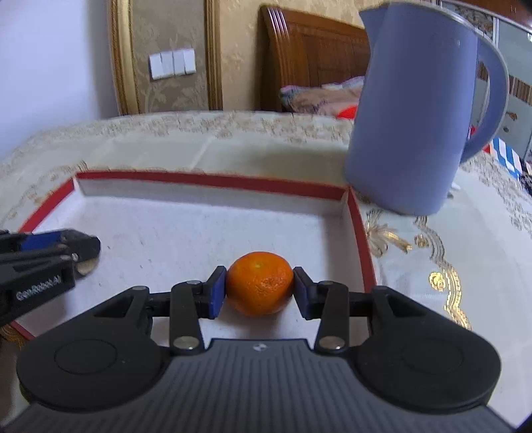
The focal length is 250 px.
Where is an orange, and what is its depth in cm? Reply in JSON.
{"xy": [260, 288], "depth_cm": 12.0}
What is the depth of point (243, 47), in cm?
92.4
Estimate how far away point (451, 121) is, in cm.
18.6
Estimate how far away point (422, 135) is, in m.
0.20
